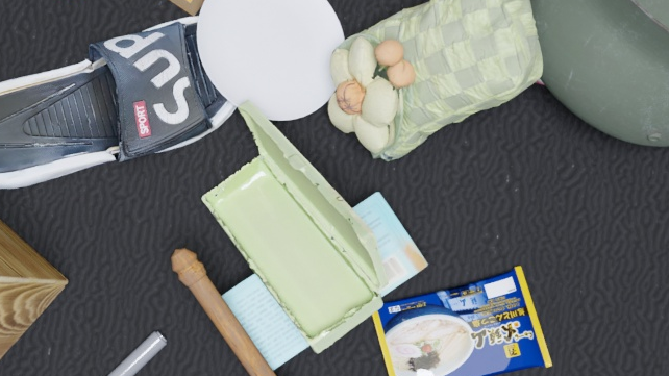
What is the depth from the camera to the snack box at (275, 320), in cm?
79.6
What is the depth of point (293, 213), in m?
0.70
